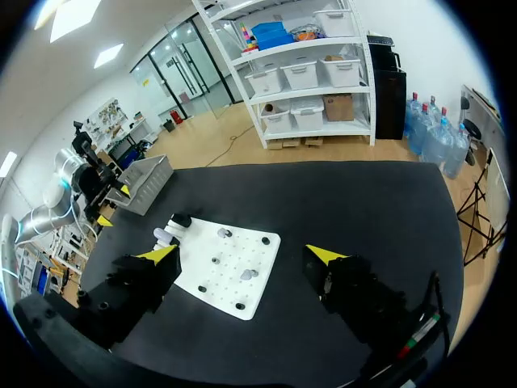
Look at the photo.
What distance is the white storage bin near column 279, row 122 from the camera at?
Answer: About 60.7 inches.
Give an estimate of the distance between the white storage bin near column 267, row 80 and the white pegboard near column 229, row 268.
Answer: About 57.7 inches.
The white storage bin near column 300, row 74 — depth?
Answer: About 43.1 inches.
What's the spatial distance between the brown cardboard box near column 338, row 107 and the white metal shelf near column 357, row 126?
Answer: About 10.0 inches.
